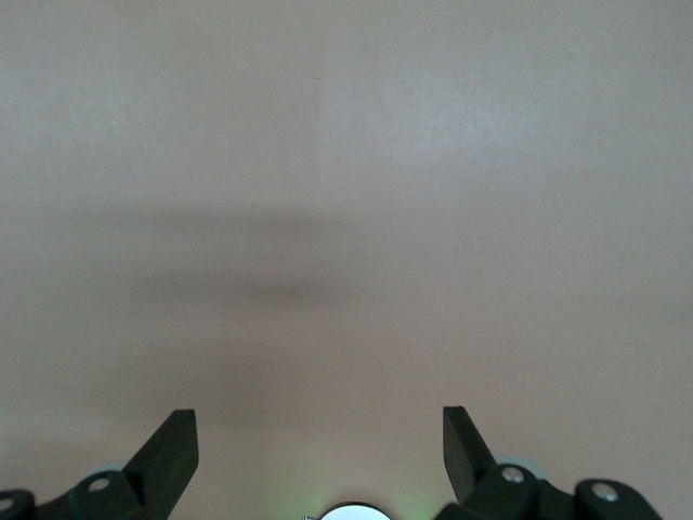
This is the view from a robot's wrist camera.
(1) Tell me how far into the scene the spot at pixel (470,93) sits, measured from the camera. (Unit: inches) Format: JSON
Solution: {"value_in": 21.4}
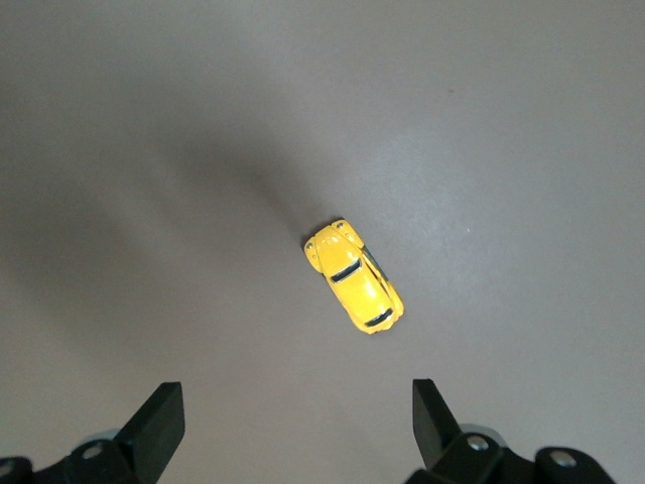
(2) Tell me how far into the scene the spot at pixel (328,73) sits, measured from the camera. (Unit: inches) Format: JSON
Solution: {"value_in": 12.3}
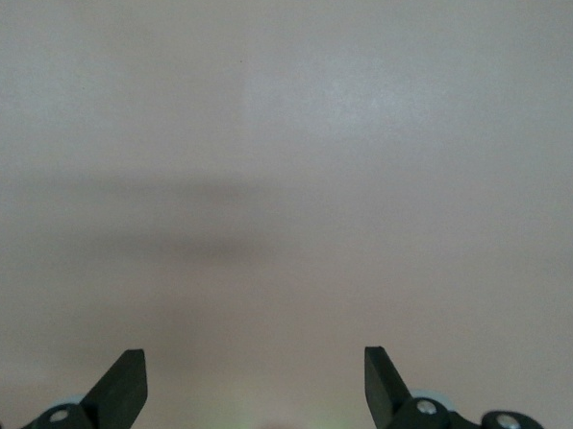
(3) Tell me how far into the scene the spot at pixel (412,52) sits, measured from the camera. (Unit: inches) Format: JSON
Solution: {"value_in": 21.7}
